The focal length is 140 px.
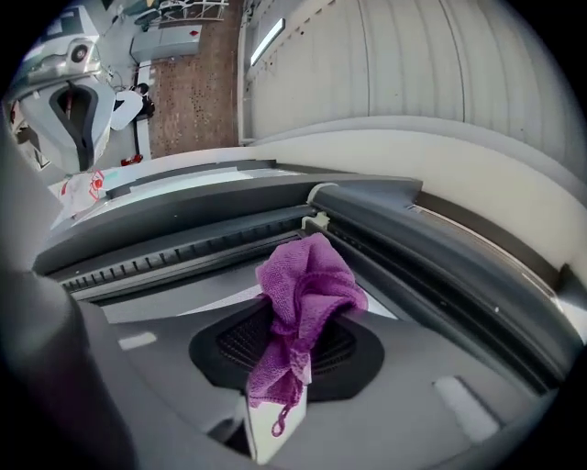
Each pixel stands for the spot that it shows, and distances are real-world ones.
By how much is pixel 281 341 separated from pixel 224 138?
3.503 metres

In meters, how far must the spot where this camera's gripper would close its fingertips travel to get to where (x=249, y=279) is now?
0.045

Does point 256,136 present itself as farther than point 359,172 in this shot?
Yes

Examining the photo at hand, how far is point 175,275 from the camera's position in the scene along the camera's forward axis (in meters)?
0.099

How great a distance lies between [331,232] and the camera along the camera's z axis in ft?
0.459

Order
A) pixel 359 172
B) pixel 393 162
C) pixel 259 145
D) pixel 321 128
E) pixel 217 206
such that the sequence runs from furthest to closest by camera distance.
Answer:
pixel 259 145, pixel 321 128, pixel 359 172, pixel 393 162, pixel 217 206

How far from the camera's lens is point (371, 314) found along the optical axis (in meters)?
0.068

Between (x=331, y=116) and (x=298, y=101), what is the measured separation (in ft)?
2.053

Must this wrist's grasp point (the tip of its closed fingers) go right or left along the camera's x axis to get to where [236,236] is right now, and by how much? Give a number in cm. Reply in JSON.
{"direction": "left", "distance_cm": 4.3}

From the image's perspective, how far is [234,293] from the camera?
0.134m

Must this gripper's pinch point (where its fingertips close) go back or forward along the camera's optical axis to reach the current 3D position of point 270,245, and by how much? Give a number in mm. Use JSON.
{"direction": "forward", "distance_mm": 31}

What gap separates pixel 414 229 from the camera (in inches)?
3.40

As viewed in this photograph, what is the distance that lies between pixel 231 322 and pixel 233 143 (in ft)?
11.365

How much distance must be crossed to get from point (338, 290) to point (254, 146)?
2.906m

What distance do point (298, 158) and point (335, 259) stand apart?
1.425 metres

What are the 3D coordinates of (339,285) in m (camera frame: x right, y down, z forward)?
(0.036, 0.040, 0.092)

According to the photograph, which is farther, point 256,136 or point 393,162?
point 256,136

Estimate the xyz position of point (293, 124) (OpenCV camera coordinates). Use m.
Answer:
(0.043, -1.375, 1.563)

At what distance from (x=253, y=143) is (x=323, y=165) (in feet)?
6.870

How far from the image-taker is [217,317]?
0.206ft

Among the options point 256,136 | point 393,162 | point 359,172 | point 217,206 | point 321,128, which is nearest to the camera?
point 217,206

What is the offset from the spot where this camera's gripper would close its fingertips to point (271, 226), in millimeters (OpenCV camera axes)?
(-11, -56, 35)

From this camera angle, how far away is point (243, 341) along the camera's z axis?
2.61 inches

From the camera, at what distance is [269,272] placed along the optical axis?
0.328 ft

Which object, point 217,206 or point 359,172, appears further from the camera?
point 359,172

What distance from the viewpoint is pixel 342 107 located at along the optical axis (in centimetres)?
95.8

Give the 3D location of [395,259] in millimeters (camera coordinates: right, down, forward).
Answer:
(81, 23, 90)
